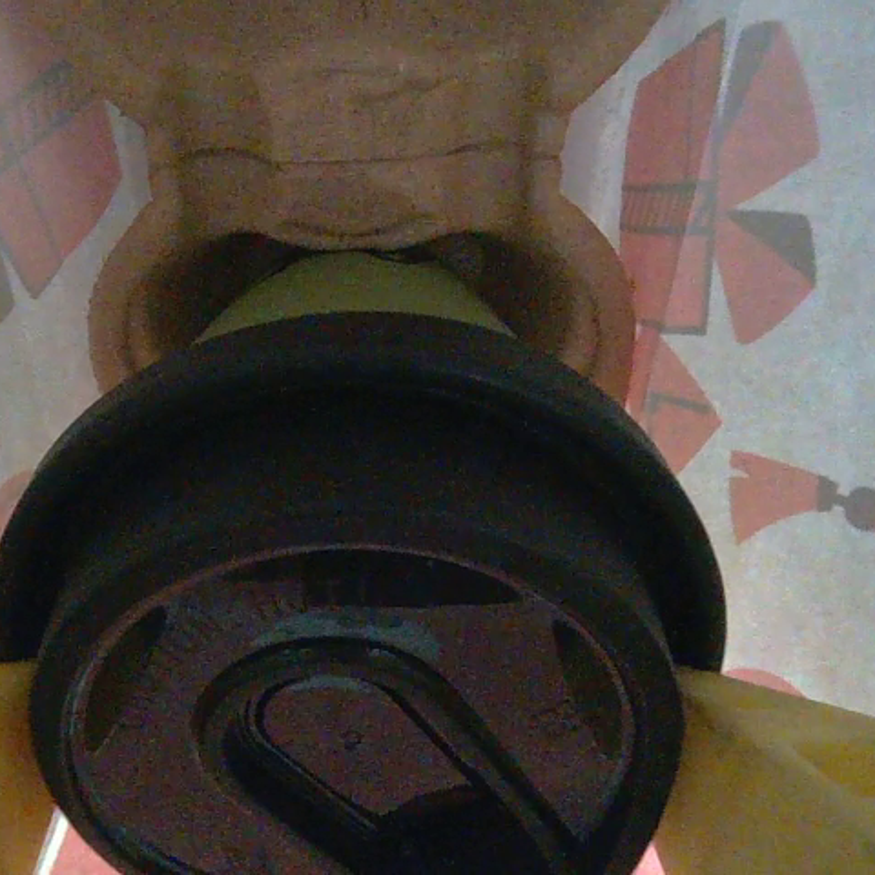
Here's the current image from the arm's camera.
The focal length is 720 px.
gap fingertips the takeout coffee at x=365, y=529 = 4 cm
